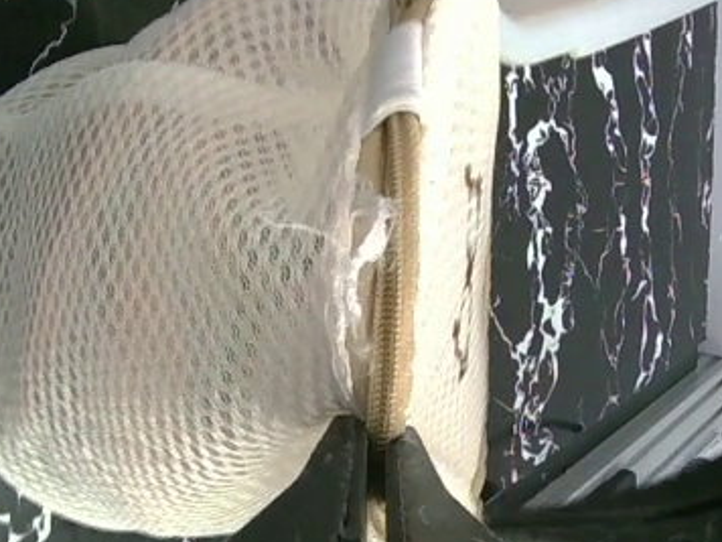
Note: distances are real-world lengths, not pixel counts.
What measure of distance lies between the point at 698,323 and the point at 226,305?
599 mm

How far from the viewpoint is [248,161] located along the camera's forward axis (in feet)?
0.528

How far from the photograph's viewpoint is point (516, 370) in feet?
1.545

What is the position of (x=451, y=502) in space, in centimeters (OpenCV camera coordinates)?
(1.1, 2.9, 9.7)

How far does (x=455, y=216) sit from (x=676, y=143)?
19.27 inches

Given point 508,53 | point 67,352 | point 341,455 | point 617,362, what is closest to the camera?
point 341,455

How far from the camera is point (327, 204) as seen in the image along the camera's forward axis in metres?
0.140

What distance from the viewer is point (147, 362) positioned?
0.168 m

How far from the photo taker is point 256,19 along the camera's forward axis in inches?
6.95

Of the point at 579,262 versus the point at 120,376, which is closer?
the point at 120,376

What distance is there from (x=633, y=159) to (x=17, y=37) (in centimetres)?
41.3

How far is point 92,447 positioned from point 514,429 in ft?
1.119

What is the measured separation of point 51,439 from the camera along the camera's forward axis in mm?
185

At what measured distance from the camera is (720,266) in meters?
0.695

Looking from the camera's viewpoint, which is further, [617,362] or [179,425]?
[617,362]

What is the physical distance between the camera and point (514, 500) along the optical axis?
19.24 inches

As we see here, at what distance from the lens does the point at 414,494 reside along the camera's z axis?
100mm

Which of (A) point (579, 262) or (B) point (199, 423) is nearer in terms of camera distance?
(B) point (199, 423)

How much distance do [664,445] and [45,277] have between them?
57.5 cm

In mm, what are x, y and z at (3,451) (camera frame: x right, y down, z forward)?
(-90, 45, 198)

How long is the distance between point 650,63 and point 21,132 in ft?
1.513

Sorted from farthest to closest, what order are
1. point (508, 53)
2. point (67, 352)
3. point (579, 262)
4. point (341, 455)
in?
point (579, 262) → point (508, 53) → point (67, 352) → point (341, 455)

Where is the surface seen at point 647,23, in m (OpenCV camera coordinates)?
(0.114, -0.098, 0.317)
